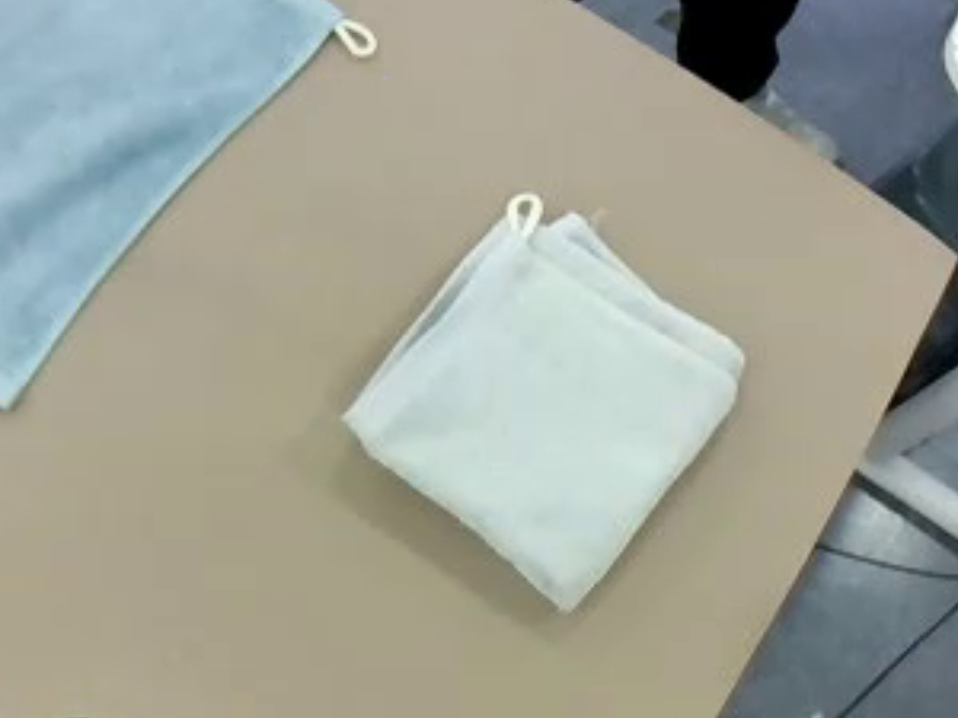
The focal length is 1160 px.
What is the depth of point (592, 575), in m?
0.631
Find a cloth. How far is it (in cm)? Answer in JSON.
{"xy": [547, 394], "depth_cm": 65.2}
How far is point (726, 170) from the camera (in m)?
0.747
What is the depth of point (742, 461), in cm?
68.9
